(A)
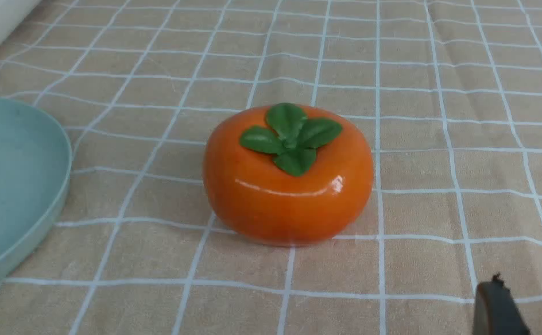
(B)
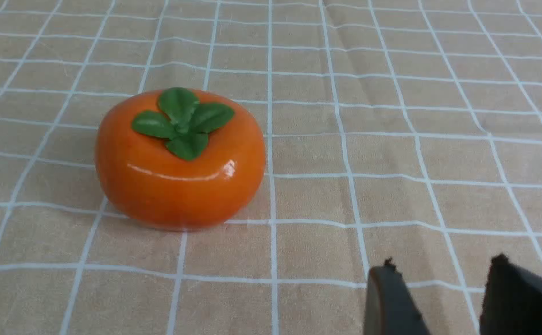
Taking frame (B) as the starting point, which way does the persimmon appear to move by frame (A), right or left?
right
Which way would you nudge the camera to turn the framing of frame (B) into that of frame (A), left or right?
left
